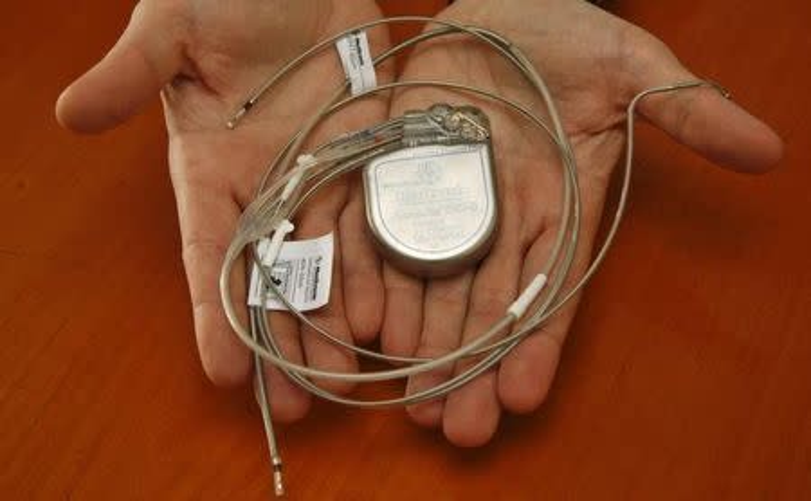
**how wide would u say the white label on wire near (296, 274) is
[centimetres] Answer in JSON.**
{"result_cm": 3.2}

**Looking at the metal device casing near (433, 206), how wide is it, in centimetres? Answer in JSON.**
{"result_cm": 5.5}

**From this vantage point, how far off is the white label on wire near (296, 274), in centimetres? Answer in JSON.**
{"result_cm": 47.5}

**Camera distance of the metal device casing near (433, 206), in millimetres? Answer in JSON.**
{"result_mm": 488}

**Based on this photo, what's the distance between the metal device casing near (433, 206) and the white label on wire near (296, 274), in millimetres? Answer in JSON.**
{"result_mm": 59}

